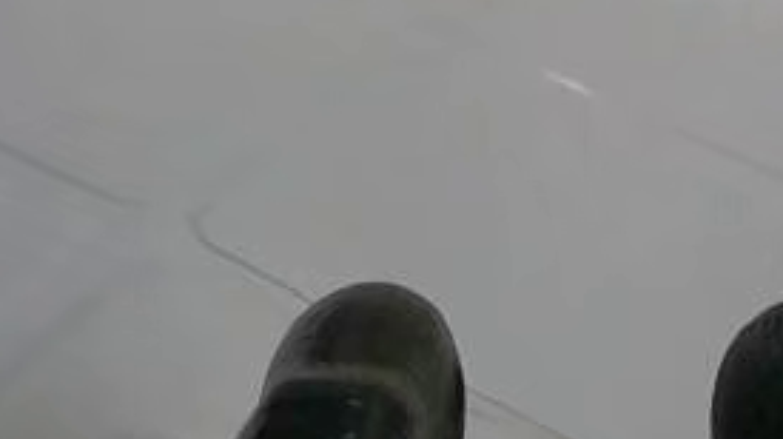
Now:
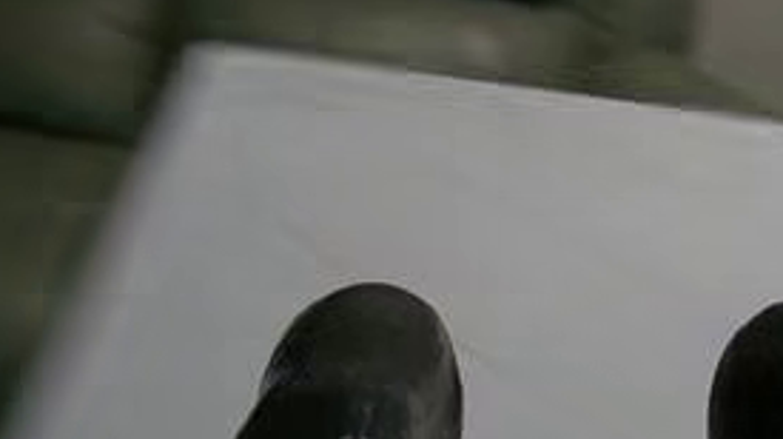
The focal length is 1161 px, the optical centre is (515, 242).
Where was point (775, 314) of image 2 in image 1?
on the gripper
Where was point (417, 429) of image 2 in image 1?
on the gripper
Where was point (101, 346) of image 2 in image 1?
out of view
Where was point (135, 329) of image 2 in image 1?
out of view
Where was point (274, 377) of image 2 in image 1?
on the gripper
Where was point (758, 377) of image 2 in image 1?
on the gripper
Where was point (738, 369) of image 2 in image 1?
on the gripper
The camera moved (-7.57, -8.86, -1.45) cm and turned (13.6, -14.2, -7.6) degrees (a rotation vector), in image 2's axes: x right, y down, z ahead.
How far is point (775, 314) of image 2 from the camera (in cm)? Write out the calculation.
Same point in image 1: it moves with the camera, so can't triangulate
Depth ≈ 10.0 cm
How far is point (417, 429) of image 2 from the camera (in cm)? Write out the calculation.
Same point in image 1: it moves with the camera, so can't triangulate
Depth ≈ 7.7 cm
